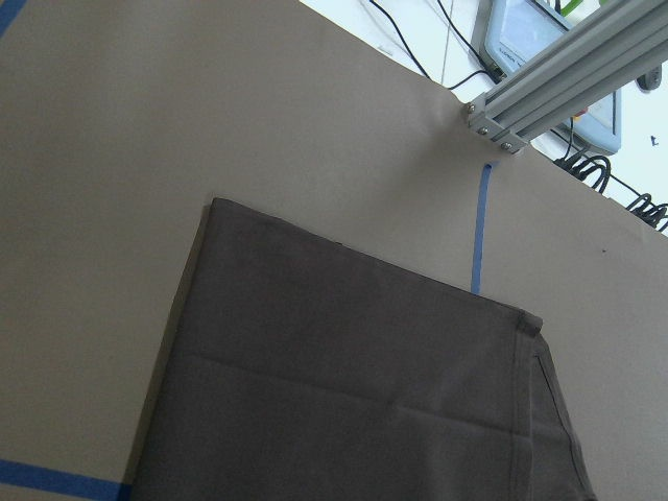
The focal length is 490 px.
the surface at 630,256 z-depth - 58.0 cm
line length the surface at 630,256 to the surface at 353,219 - 39.1 cm
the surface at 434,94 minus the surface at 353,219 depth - 9.5 cm
